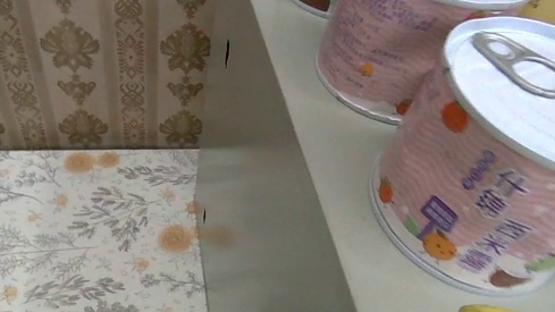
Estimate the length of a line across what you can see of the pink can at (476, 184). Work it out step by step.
Real size ≈ 9.2 cm
Opposite edges: (476, 18), (476, 291)
Apparent size = 291 − 18 = 273 px
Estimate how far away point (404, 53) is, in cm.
18.2
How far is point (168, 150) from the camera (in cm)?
65.3
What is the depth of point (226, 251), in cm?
37.3
